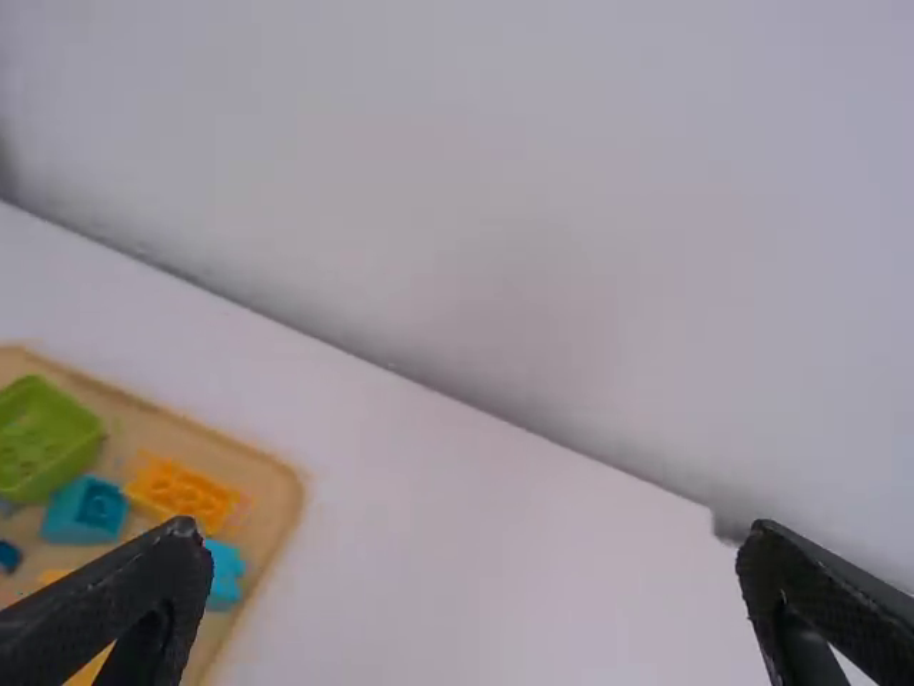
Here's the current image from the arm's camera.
**Question:** In gripper-forward terms, how far away is the orange block located at x=183, y=493 from the tips?
A: 13.4 inches
B: 8.3 inches
C: 5.1 inches
**Answer:** B

**Question:** Would you say the teal block located at x=87, y=510 is less than 7 inches from the gripper's fingertips?
A: Yes
B: No
**Answer:** B

**Question:** How far must the arm move sideways so the gripper is aligned with the orange block located at x=183, y=493?
A: 7.3 inches right
B: 7.3 inches left
**Answer:** B

